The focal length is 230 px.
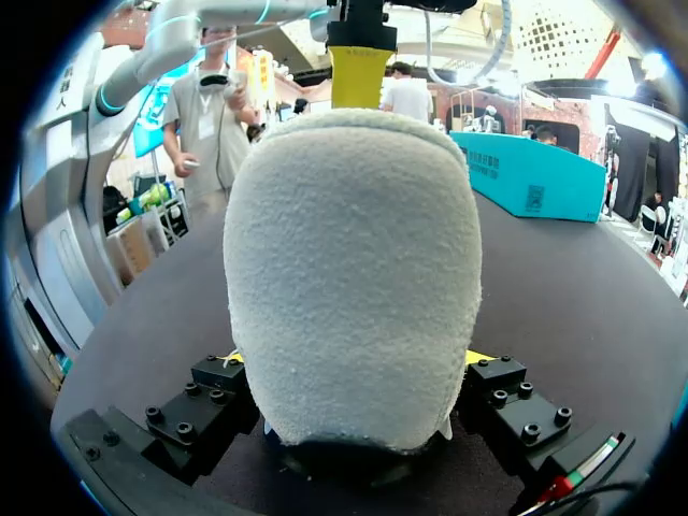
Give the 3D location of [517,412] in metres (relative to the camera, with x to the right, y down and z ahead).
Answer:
(0.048, 0.045, 0.045)

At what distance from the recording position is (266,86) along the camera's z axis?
123.67 inches

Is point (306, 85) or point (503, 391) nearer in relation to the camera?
point (503, 391)

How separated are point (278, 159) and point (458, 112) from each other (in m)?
6.36

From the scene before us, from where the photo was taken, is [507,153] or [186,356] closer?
[186,356]

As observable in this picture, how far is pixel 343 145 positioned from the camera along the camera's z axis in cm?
4.3

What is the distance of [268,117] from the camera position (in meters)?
3.37

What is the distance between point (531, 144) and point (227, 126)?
106.4 cm

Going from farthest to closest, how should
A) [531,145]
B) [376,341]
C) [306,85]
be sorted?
1. [306,85]
2. [531,145]
3. [376,341]

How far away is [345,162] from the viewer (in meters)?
0.04

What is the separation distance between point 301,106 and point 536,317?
3.28 metres

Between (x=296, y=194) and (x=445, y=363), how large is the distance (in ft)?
0.17

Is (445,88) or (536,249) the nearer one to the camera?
(536,249)

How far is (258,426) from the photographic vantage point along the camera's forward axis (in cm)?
9.2

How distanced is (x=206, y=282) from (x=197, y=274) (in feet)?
0.11

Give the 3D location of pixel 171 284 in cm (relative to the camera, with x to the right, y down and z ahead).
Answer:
(-24.5, 2.6, 21.9)

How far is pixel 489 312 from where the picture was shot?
154mm

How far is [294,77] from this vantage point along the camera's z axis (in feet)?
15.87

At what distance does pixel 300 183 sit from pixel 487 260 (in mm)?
229

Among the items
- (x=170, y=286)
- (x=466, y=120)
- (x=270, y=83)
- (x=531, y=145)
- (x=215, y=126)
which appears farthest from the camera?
(x=466, y=120)

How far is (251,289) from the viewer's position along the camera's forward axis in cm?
5.0

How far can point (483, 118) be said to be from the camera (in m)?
3.33

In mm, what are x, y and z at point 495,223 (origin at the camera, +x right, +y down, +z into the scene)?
(208, -64, 299)
